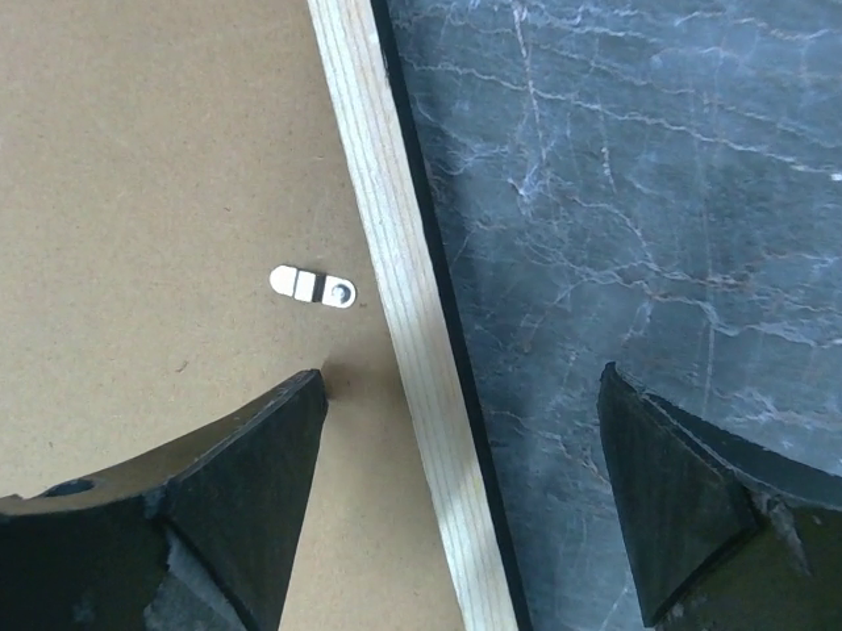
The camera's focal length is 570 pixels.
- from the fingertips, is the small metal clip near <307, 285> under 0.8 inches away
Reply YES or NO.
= NO
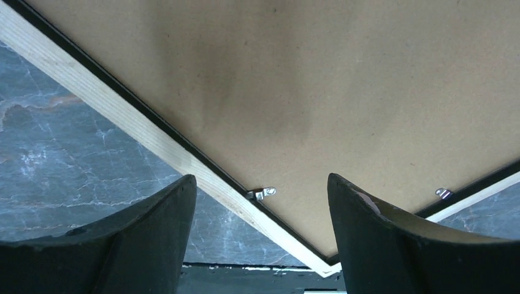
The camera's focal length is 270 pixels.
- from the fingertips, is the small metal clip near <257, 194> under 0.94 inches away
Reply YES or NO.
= NO
